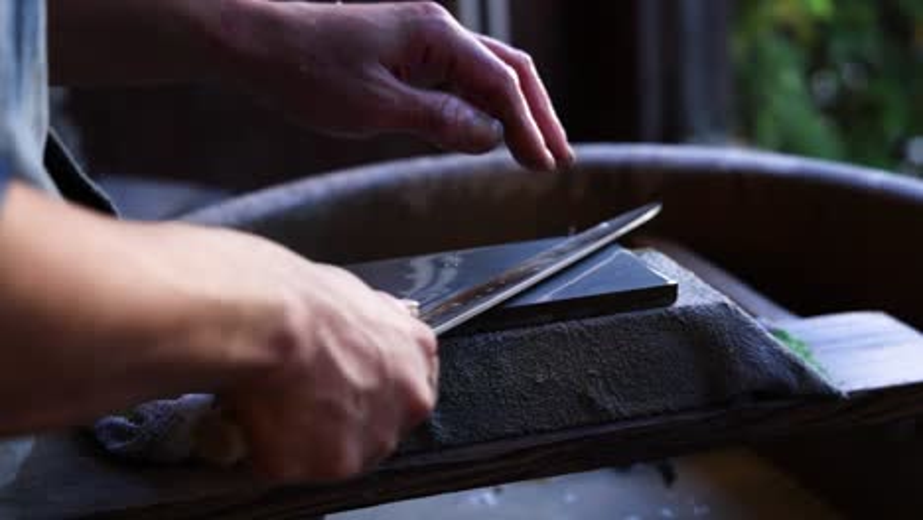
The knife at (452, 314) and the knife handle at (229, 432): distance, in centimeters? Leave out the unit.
12.7
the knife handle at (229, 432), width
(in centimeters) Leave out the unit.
2.7
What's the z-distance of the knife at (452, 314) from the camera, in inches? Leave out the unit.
35.5
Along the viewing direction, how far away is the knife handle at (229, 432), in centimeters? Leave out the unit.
84.4
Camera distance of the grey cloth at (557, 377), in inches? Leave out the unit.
36.3
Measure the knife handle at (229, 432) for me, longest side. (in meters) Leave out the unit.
0.124
